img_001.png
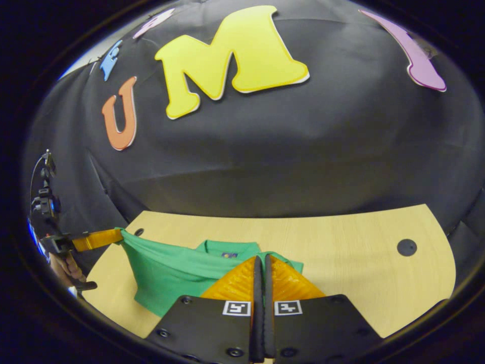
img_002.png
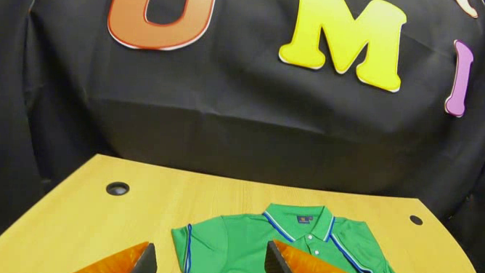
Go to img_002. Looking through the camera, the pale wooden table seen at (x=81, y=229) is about 0.290 m away.
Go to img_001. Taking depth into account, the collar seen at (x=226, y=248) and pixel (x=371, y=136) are 0.430 m apart.
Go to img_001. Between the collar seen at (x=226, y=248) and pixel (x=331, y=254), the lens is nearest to pixel (x=331, y=254).
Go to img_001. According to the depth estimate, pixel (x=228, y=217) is 0.495 m from the camera.
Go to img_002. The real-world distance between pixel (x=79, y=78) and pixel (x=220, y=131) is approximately 0.405 m.
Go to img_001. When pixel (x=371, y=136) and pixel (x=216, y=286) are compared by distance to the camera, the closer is pixel (x=216, y=286).
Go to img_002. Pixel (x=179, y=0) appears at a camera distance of 0.464 m.
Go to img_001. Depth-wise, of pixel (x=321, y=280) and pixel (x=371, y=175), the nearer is pixel (x=321, y=280).
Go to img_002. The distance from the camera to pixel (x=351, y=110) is 0.530 m.
